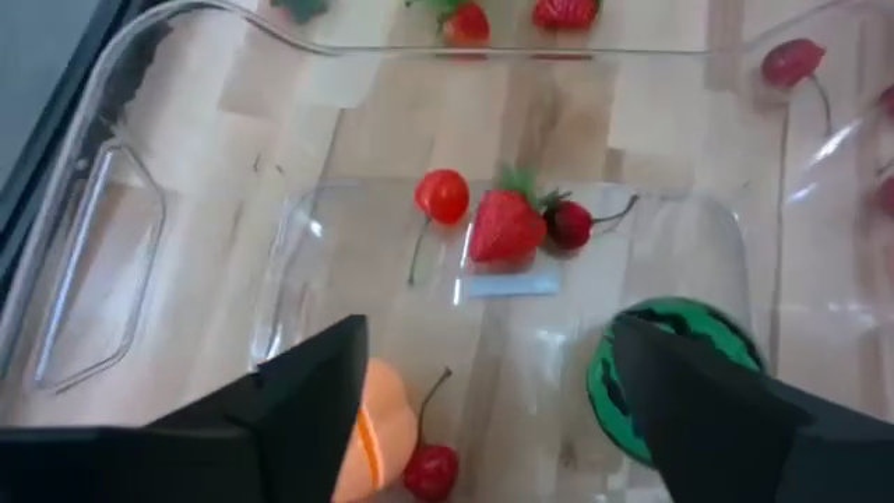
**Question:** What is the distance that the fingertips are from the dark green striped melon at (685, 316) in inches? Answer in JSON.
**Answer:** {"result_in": 3.3}

